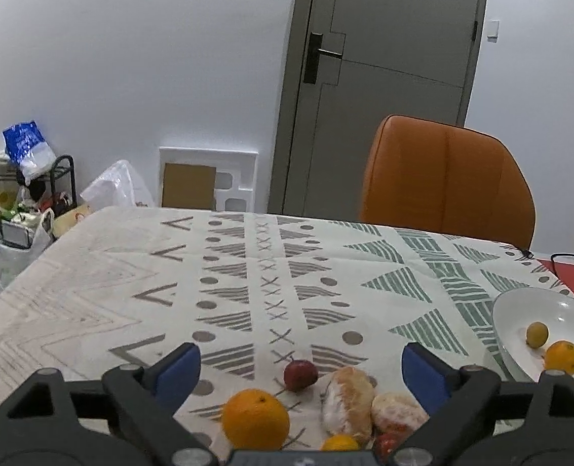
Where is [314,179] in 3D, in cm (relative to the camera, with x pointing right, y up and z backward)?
(12.8, 25.3, -177.2)

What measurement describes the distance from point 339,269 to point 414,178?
446 mm

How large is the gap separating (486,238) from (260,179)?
1.138 meters

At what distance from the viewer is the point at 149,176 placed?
5.660 ft

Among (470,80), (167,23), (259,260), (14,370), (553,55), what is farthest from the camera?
(470,80)

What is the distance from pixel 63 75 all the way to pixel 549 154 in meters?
2.104

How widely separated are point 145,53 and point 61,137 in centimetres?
59.6

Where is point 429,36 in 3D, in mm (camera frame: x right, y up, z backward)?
(651, 936, -1506)

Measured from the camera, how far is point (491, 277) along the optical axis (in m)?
0.454

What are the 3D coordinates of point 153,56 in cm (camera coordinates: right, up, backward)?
(-60.7, 80.6, -150.4)

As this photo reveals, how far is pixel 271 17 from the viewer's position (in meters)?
1.465

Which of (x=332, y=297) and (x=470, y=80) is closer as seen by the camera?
(x=332, y=297)

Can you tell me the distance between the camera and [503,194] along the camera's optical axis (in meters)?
0.811

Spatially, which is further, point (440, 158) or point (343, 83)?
point (343, 83)

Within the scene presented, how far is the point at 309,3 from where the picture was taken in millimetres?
1440

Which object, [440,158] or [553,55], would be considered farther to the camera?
[553,55]

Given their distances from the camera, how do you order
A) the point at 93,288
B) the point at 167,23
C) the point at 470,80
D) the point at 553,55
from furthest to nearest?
1. the point at 470,80
2. the point at 167,23
3. the point at 553,55
4. the point at 93,288

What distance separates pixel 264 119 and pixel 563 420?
5.581 feet

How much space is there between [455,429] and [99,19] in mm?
1931

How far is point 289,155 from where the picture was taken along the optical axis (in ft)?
5.653

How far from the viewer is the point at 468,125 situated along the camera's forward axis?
1.641m

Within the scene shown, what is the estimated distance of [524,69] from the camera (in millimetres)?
1183

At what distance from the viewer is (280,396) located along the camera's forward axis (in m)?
0.257
